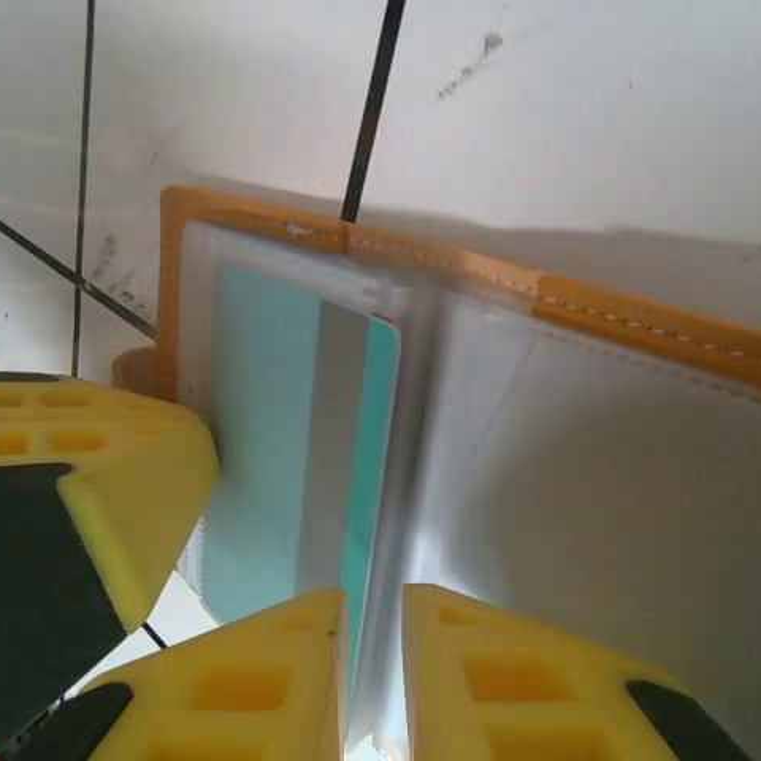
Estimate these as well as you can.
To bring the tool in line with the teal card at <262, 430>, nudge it left.
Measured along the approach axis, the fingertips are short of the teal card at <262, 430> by 4.4 centimetres.
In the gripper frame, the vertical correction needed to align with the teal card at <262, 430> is 0.7 centimetres up.
